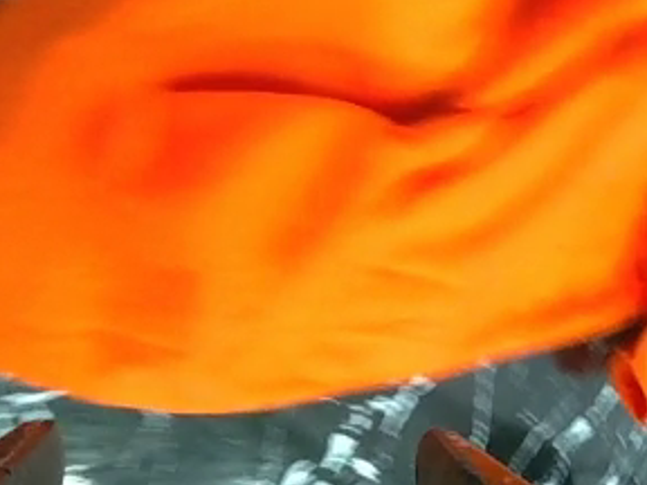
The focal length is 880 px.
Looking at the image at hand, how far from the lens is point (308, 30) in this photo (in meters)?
0.200

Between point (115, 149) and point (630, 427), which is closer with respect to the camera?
point (115, 149)

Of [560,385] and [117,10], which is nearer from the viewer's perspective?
[117,10]

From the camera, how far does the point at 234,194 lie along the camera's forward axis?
0.194 meters

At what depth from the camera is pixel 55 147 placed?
171 mm

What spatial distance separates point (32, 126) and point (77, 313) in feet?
0.153

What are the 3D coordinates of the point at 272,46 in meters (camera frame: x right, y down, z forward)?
(-0.011, -0.042, 0.196)

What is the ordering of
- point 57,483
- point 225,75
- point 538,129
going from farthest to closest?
point 538,129, point 225,75, point 57,483

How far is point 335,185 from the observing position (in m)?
0.210

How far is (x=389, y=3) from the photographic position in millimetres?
211

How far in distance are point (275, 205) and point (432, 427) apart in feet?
0.536

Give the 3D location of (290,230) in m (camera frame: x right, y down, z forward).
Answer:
(-0.008, -0.003, 0.207)

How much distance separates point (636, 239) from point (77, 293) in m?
0.242

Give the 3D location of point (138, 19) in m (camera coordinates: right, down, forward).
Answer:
(-0.036, -0.043, 0.171)

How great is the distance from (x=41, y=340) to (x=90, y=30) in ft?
0.233

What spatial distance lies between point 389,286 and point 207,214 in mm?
80

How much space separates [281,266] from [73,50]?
7.1 cm

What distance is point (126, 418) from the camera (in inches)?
9.28

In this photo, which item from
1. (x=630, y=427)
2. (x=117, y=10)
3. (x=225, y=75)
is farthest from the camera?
(x=630, y=427)

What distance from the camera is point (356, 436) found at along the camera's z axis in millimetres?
307

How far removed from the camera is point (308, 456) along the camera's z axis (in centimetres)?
29.5

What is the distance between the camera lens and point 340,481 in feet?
1.026

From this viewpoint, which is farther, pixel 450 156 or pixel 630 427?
pixel 630 427
